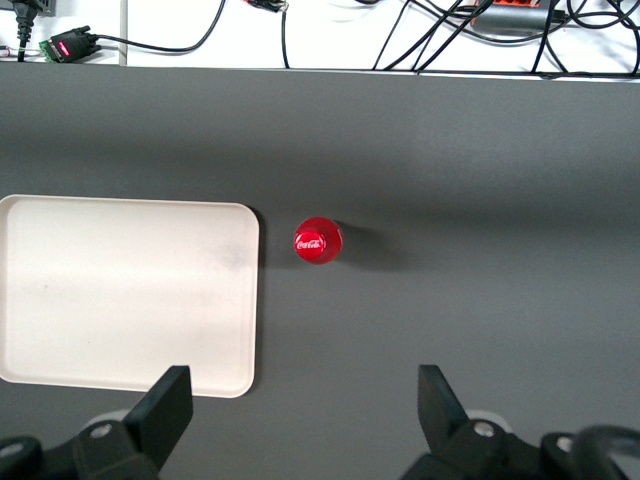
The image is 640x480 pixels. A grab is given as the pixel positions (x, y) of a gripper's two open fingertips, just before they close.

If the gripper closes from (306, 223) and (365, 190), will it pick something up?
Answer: No

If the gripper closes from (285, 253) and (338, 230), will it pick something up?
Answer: Yes

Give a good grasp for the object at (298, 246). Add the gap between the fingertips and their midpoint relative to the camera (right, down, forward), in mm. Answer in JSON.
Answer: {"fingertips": [[290, 256], [337, 237]], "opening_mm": 48, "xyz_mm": [-10, 6, 367]}

